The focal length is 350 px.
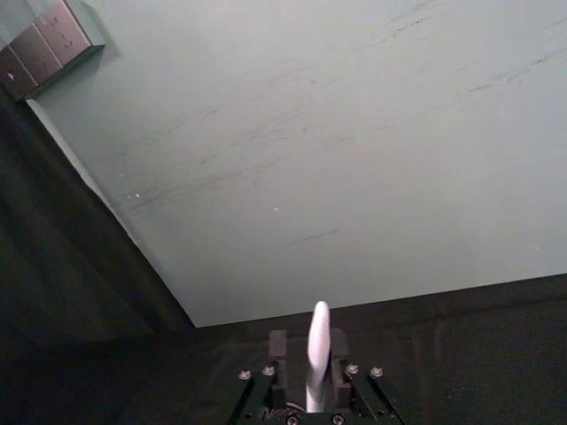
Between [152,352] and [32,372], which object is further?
[32,372]

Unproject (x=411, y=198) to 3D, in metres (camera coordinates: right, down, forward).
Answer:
(0.249, -0.028, 0.674)

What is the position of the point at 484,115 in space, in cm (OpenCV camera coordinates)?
(33.3, -16.1, 57.2)

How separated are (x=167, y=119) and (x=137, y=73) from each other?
0.102 metres

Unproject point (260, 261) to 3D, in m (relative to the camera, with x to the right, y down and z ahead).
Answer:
(-0.055, 0.118, 0.850)

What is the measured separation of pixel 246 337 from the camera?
478 millimetres

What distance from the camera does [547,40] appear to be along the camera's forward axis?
504mm

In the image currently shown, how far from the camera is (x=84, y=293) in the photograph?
86.1cm

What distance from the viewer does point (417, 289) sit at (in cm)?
77.3

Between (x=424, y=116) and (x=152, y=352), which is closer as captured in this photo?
(x=152, y=352)

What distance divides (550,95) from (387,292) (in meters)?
0.482

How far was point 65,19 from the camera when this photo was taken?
633 millimetres

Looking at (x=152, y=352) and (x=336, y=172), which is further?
(x=336, y=172)

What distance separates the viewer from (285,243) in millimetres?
803

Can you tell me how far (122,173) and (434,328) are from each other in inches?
29.45

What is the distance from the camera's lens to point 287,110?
0.653 metres

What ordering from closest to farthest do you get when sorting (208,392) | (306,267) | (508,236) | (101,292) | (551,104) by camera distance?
1. (208,392)
2. (551,104)
3. (508,236)
4. (306,267)
5. (101,292)

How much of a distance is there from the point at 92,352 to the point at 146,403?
0.819 ft

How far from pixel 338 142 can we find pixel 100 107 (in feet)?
1.712

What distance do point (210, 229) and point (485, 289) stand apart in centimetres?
61.5

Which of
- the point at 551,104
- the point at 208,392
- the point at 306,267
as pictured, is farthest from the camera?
the point at 306,267

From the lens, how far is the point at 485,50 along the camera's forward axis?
52.9 cm

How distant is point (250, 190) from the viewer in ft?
2.492
